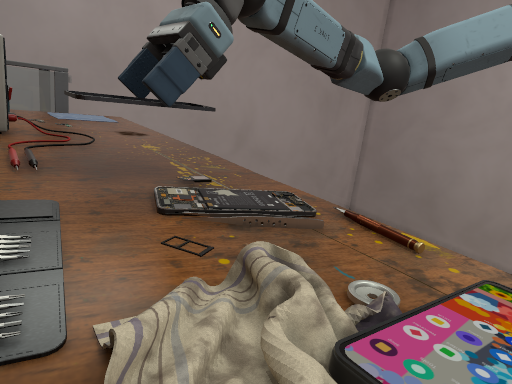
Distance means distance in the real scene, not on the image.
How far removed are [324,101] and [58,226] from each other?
263.4 centimetres

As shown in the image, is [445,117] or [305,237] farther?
[445,117]

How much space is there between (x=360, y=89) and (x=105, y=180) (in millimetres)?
511

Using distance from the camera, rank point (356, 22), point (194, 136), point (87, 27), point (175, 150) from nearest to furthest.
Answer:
point (175, 150)
point (87, 27)
point (194, 136)
point (356, 22)

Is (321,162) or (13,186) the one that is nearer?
(13,186)

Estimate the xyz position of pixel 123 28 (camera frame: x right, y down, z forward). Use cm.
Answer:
(-65.5, -80.8, 179.1)

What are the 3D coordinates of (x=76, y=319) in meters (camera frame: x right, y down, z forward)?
(-0.081, 0.058, 0.164)

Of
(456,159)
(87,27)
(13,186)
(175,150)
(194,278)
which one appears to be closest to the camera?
(194,278)

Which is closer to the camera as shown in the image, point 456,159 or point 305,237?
point 305,237

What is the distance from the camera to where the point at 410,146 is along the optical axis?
107.87 inches

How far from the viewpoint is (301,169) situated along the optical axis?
276.7 cm

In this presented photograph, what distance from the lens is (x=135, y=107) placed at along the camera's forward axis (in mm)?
1929

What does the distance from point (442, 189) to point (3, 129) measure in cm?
263.0

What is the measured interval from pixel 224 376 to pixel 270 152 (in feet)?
7.99

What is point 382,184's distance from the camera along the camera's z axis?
2.95 metres

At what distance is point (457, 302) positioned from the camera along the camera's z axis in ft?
0.63

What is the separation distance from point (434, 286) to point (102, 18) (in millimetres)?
1930

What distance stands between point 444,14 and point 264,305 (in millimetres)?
2943

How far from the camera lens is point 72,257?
0.716ft

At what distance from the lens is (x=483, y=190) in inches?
92.41

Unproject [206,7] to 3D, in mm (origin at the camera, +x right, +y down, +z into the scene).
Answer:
(-53, -198, 388)

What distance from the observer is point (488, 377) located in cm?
13.2

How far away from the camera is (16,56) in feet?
5.18
